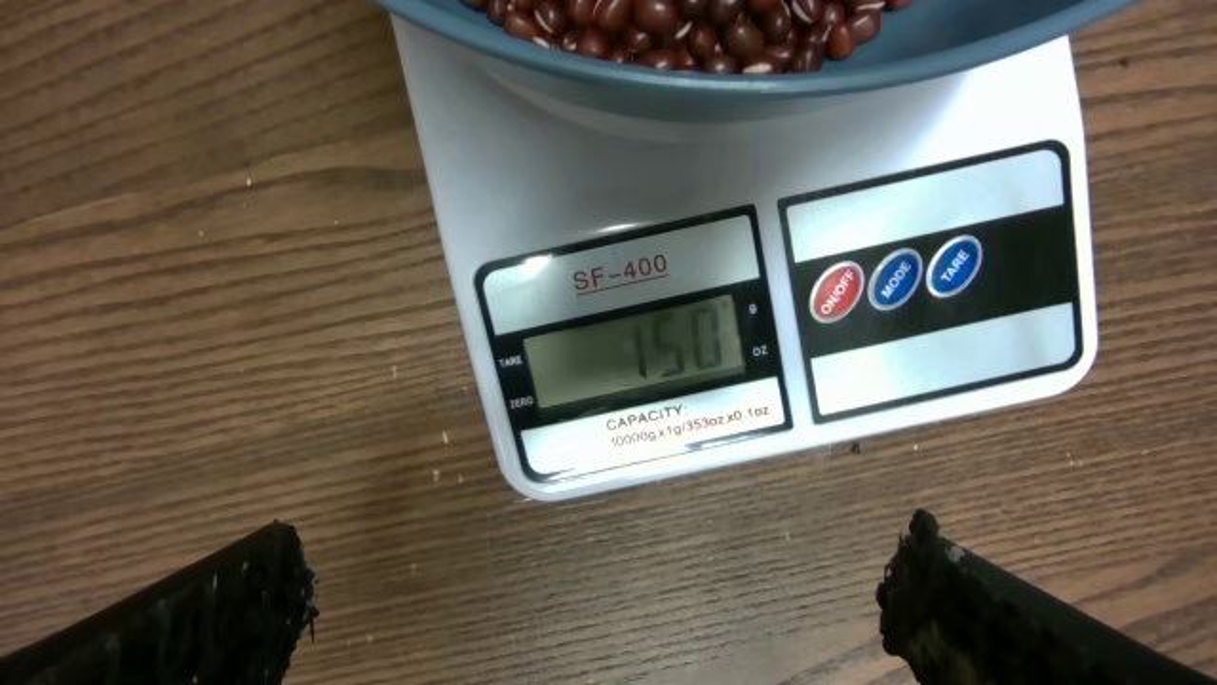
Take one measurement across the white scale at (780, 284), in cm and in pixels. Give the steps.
True size ≈ 15.2 cm
Opposite edges: (448, 266), (1083, 134)
Size in the image = √((1083 - 448)² + (266 - 134)²) = 649 px
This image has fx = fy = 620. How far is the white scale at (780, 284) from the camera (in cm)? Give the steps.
Distance = focal length × true size / size in the image = 620 × 15.2 / 649 = 14.5 cm
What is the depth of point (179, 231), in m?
0.168
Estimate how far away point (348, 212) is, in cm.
16.8
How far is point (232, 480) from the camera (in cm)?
17.2
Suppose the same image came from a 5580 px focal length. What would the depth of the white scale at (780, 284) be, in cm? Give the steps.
Distance = focal length × true size / size in the image = 5580 × 15.2 / 649 = 130.7 cm
